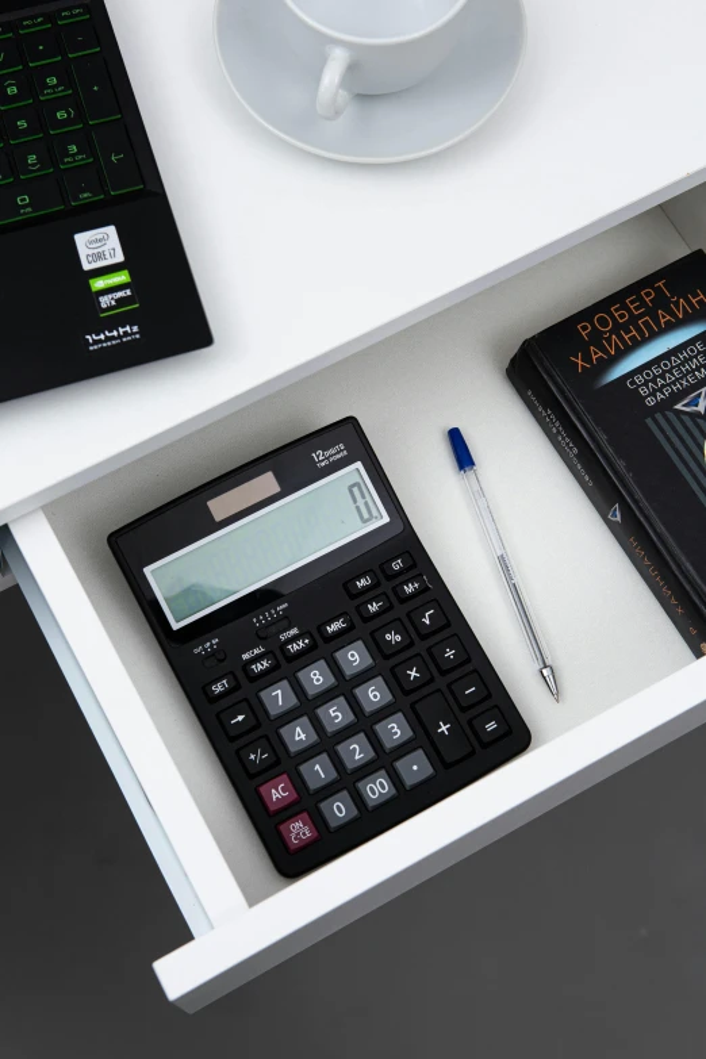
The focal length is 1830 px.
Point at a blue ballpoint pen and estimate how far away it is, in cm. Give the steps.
Location: (503, 559)
Endpoints: (452, 429), (557, 699)
Span in the image = √((557 - 452)² + (699 - 429)²) = 290 px
Physical span ≈ 15.1 cm
Depth = focal length · physical span / span in the image = 1830 · 15.1 / 290 = 95.3 cm
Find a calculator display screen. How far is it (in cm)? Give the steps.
Location: (267, 544)
Endpoints: (158, 598), (375, 492)
Span in the image = √((375 - 158)² + (598 - 492)²) = 242 px
Physical span ≈ 12.0 cm
Depth = focal length · physical span / span in the image = 1830 · 12.0 / 242 = 90.7 cm
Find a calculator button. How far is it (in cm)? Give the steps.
Location: (444, 728)
Endpoints: (426, 698), (460, 759)
Span in the image = √((460 - 426)² + (759 - 698)²) = 70 px
Physical span ≈ 3.4 cm
Depth = focal length · physical span / span in the image = 1830 · 3.4 / 70 = 88.9 cm
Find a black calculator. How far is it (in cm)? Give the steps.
Location: (319, 645)
Endpoints: (226, 475), (409, 816)
Span in the image = √((409 - 226)² + (816 - 475)²) = 387 px
Physical span ≈ 19.0 cm
Depth = focal length · physical span / span in the image = 1830 · 19.0 / 387 = 89.8 cm
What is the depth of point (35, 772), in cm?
122.4
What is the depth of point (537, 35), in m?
0.871
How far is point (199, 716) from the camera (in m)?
0.887
